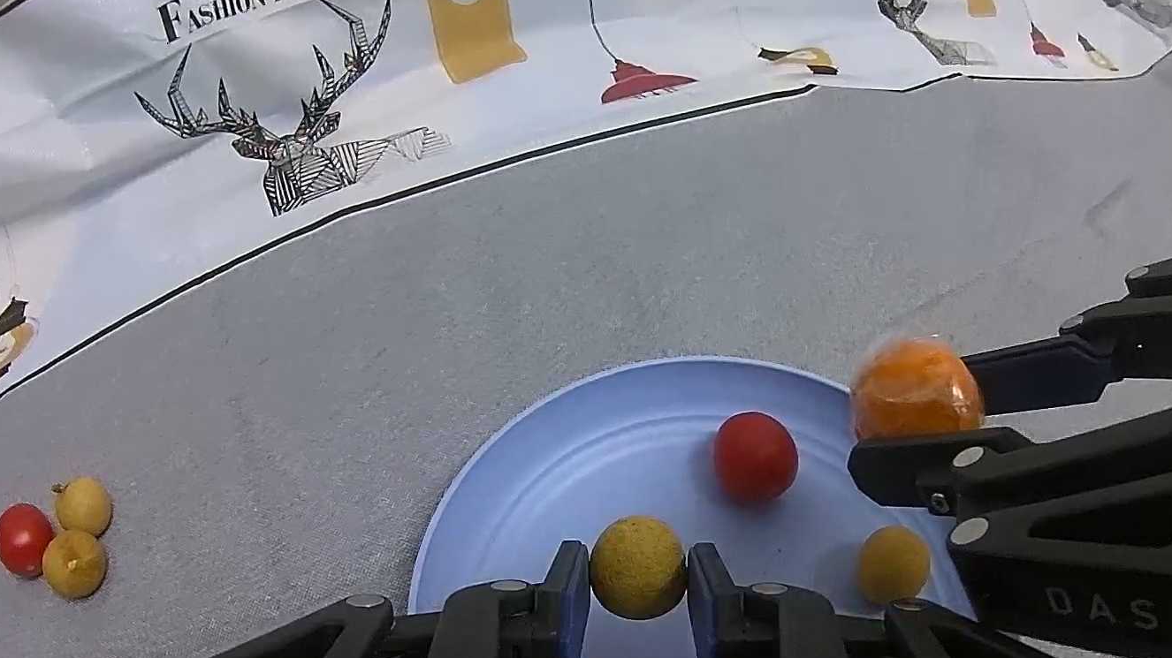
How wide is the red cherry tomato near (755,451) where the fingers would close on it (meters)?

Around 0.030 m across.

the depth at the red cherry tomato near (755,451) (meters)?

Looks like 0.228 m.

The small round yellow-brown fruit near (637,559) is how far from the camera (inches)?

About 5.6 in.

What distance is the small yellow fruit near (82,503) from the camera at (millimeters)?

The depth is 192 mm.

